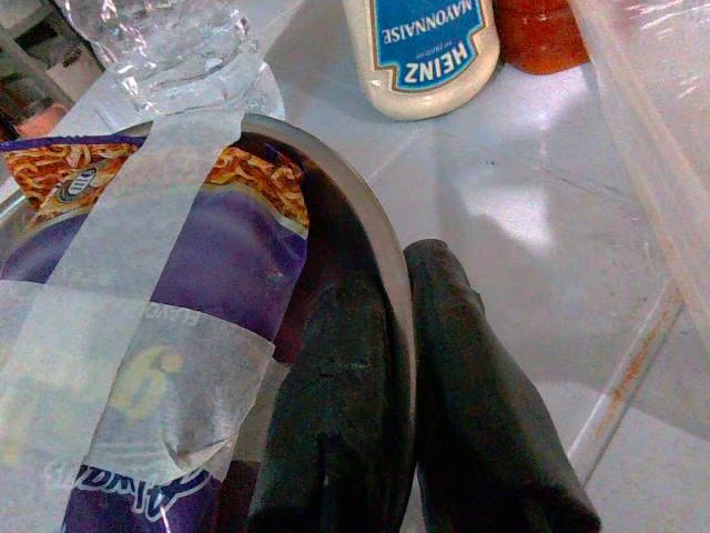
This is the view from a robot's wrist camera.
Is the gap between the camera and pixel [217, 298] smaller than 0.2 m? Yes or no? Yes.
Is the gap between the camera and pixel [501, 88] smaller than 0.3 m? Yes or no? Yes.
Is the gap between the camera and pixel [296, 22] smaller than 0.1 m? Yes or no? No.
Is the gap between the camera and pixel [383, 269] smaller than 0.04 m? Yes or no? No.
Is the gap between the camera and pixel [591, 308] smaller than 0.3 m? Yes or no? Yes.
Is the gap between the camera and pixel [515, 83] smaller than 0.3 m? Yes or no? Yes.
